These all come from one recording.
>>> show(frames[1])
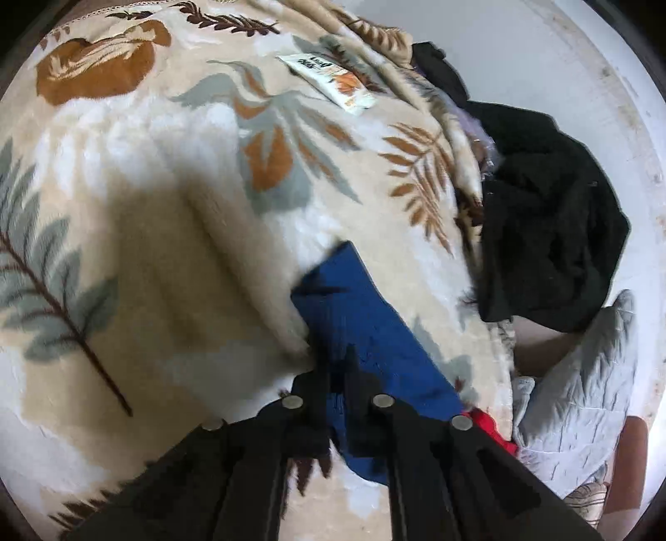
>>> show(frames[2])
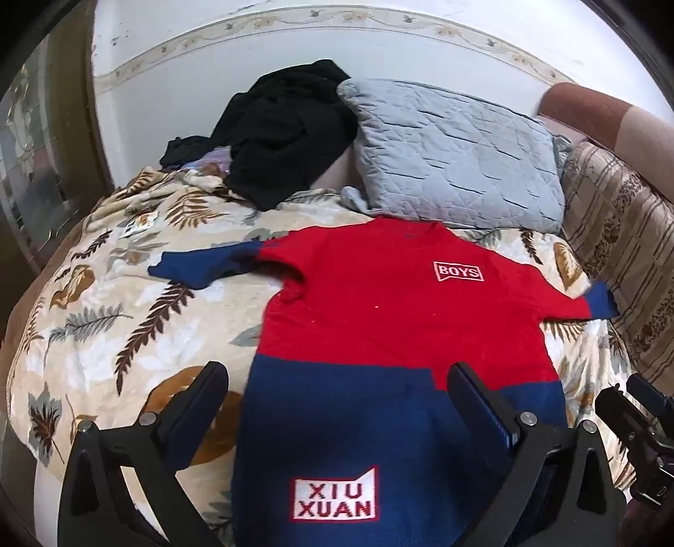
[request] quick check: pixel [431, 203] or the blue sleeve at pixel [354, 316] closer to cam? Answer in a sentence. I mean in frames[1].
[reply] That would be the blue sleeve at pixel [354, 316].
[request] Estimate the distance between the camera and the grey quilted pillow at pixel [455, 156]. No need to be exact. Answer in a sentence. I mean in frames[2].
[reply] It's roughly 18 inches from the lens.
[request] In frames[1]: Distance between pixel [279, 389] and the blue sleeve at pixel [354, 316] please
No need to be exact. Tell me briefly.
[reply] Close to 2 inches.
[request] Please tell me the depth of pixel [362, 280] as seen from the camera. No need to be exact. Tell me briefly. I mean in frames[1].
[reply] 5 inches or so.
